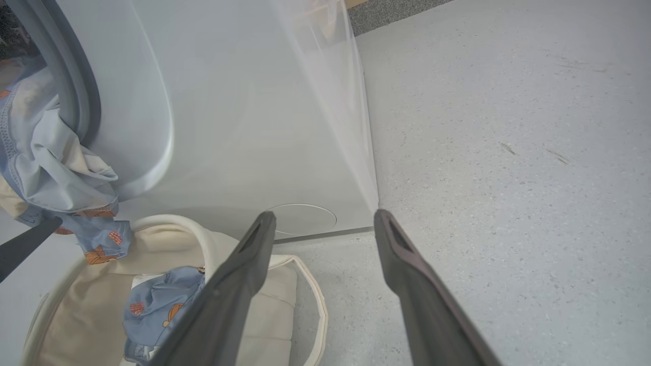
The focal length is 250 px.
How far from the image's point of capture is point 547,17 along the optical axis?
1.653ft

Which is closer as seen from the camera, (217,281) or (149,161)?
(217,281)

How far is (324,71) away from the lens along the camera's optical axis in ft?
0.727

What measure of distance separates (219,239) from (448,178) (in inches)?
13.90

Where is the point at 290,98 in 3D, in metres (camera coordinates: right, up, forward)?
(-0.025, 0.065, 0.195)

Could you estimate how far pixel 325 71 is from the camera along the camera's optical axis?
0.739 feet

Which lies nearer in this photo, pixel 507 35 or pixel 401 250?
pixel 401 250

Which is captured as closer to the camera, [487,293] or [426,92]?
[487,293]

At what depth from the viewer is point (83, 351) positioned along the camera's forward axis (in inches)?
12.60

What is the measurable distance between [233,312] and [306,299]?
0.353 meters

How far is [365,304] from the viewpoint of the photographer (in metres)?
0.357

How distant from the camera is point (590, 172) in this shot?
0.332 m

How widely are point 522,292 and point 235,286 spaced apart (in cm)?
36.4

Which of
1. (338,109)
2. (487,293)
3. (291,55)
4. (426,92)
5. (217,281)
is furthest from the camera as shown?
(426,92)

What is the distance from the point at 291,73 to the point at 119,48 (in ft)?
0.427

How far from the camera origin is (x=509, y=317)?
28.7cm

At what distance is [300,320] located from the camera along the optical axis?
0.375 m

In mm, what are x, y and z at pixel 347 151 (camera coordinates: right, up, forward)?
(26, 32, 259)

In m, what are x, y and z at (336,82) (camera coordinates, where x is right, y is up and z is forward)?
(0.014, 0.106, 0.262)

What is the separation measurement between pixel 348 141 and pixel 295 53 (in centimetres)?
11.2

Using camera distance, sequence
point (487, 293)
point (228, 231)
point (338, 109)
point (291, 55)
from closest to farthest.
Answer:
point (291, 55), point (338, 109), point (487, 293), point (228, 231)

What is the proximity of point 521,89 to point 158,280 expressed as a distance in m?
0.682

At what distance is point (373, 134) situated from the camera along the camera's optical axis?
51.4cm
